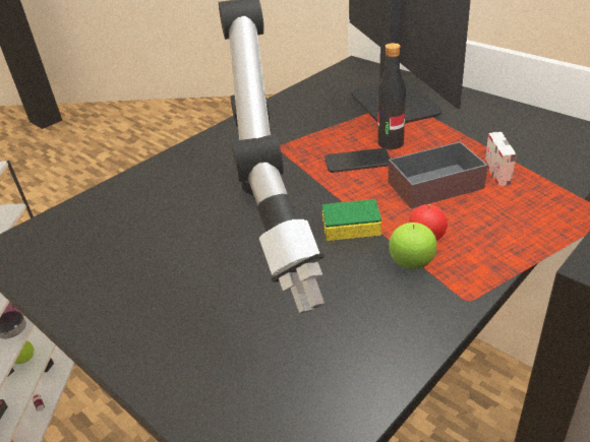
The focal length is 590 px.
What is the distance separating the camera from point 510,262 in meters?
1.005

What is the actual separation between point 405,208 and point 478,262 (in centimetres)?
19.8

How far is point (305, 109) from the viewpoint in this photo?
152.8 cm

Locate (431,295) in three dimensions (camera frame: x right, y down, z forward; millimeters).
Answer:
(224, 121, 960)

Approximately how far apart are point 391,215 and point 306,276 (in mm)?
397

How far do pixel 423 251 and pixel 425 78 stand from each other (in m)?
0.512

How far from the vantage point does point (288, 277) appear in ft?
2.652

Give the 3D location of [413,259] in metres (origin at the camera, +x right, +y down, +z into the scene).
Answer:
(0.196, 0.064, 0.969)

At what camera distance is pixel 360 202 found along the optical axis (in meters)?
1.115

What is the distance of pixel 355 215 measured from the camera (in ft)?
3.555

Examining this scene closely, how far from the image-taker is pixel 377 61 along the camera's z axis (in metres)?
1.735

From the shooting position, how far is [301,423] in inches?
31.21

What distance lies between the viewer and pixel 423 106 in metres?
1.471

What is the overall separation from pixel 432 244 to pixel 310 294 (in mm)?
284

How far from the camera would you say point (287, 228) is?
0.796m

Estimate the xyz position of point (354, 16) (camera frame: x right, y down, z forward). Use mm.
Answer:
(165, -564, 1626)

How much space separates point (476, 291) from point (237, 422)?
1.422ft

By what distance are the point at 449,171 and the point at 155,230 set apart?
61.4cm
